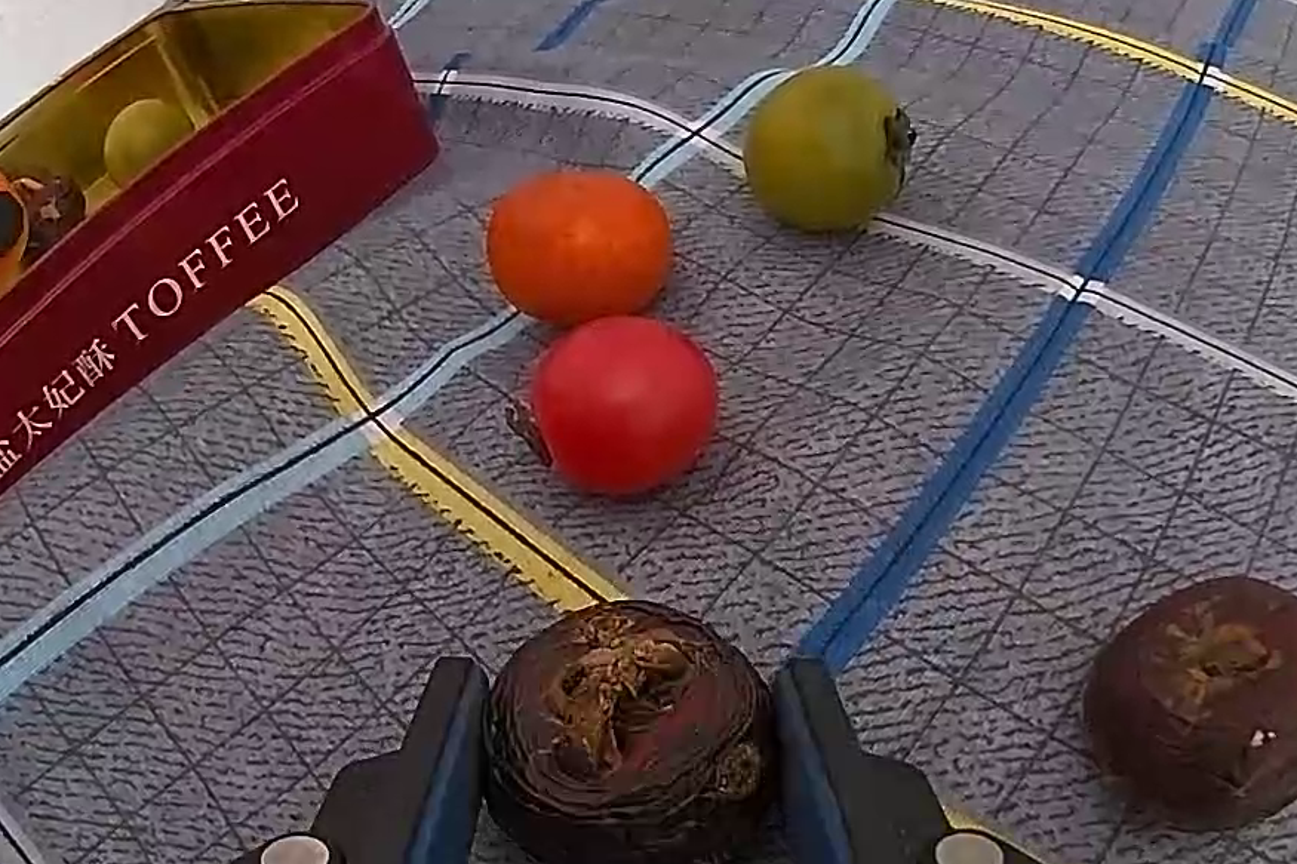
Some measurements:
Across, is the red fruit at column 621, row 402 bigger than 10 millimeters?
yes
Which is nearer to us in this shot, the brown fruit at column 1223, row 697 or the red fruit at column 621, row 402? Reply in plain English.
The brown fruit is closer.
